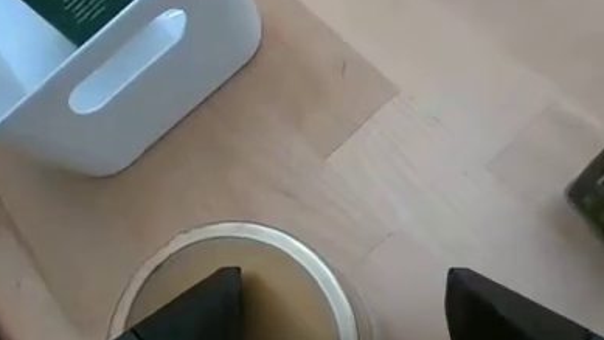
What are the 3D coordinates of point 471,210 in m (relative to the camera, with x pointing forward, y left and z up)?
(0.213, -0.071, -0.017)

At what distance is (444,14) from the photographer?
0.799 feet

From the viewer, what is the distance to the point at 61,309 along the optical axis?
0.24 m

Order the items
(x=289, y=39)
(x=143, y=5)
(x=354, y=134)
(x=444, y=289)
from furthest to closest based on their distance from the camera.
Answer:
(x=289, y=39)
(x=354, y=134)
(x=444, y=289)
(x=143, y=5)

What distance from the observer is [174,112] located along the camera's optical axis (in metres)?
0.25

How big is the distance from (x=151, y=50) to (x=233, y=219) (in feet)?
0.28

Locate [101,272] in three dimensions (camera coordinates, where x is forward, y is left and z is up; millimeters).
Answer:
(240, 97, -50)

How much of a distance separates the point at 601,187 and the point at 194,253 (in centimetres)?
14.4

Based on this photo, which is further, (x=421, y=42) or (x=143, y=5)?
(x=421, y=42)

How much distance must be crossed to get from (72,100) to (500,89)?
0.603 ft

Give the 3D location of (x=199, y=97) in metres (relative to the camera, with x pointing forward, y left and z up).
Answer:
(0.250, 0.051, 0.036)

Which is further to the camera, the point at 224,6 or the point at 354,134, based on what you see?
the point at 354,134

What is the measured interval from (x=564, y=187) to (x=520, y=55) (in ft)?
0.21

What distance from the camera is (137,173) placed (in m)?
0.25

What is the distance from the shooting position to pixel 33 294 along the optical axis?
0.800 ft

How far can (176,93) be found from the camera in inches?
9.27

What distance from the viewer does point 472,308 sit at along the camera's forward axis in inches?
3.54

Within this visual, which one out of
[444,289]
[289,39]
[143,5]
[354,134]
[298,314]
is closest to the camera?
[298,314]

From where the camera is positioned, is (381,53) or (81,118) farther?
(381,53)

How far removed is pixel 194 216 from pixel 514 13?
0.18m

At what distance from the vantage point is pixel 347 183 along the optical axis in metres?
0.23

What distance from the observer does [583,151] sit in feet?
0.69

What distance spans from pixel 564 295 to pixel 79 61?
0.666 feet
